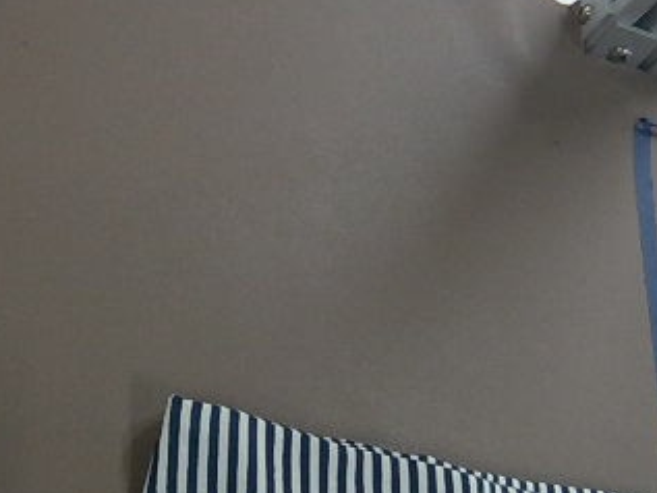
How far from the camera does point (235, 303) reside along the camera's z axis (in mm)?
339

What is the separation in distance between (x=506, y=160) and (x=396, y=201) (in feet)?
0.208

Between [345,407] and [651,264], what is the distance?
0.559 ft

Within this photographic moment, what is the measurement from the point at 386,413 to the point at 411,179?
103 mm

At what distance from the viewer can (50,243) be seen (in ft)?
1.056

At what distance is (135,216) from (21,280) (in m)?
0.048

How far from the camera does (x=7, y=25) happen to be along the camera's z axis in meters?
0.355

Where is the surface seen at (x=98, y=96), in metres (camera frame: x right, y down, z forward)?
(-0.084, -0.055, 0.357)

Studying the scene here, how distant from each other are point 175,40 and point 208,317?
11.8cm

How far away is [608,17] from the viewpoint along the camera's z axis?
0.457 m

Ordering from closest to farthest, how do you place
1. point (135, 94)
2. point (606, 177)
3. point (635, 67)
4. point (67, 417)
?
point (67, 417), point (135, 94), point (606, 177), point (635, 67)

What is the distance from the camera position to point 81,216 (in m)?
0.331

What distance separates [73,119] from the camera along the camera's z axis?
13.71 inches

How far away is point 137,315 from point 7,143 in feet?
0.248

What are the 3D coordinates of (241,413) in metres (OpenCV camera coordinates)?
(-0.029, 0.055, 0.317)

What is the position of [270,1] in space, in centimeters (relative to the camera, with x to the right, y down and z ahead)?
(-2.4, -10.3, 41.2)

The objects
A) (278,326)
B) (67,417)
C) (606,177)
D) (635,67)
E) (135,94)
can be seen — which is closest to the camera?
(67,417)

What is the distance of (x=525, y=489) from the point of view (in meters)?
0.348

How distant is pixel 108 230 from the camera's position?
1.093 ft

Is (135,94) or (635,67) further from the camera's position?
(635,67)

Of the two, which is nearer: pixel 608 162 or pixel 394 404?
pixel 394 404

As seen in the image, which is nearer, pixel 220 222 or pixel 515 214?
pixel 220 222

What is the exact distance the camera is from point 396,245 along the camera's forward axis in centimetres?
37.9
